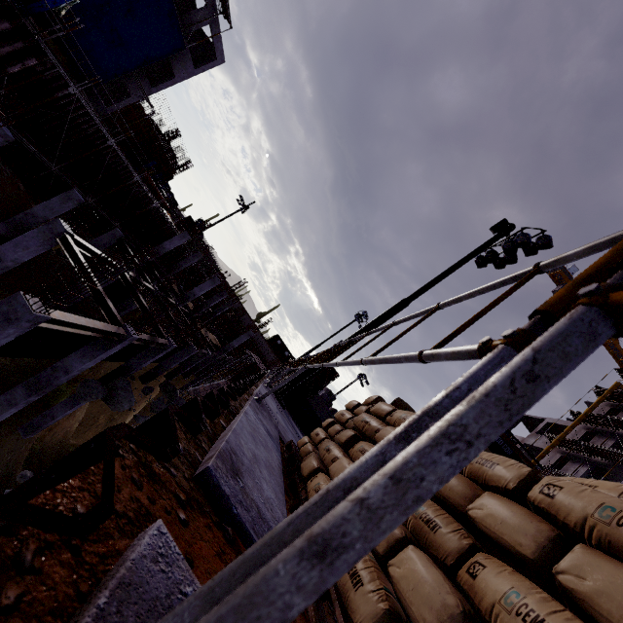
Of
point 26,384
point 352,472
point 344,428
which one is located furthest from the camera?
point 26,384

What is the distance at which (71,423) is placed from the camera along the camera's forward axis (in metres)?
23.5

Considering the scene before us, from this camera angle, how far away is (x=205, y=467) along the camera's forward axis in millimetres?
1198

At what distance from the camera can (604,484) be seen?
1.29 meters

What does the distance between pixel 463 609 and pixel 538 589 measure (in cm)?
23

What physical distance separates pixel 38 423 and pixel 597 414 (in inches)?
1771

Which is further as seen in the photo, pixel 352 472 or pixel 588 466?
pixel 588 466

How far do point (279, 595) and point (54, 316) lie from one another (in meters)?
9.98

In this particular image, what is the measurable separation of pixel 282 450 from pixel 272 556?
3728 millimetres

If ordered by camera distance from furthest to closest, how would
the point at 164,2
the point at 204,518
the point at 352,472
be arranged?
the point at 164,2, the point at 204,518, the point at 352,472

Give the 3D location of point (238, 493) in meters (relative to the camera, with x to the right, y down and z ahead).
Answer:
(-0.31, 0.78, 1.33)

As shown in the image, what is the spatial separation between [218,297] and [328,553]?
3342cm

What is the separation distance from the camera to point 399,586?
1.16 metres

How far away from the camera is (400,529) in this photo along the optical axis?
1.43 m

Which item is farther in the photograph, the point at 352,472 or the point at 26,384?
the point at 26,384

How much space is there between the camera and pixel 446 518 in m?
1.41

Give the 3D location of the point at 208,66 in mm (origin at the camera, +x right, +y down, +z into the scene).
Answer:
(-8994, -21441, 27281)

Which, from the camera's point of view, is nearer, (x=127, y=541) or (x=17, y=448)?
(x=127, y=541)

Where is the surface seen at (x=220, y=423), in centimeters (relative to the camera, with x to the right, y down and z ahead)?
(-64, 79, 218)

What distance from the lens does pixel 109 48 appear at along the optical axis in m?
20.3

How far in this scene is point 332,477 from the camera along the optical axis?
2109 mm

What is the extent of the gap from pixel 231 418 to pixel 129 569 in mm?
2060

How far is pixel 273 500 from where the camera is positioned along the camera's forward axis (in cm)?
177
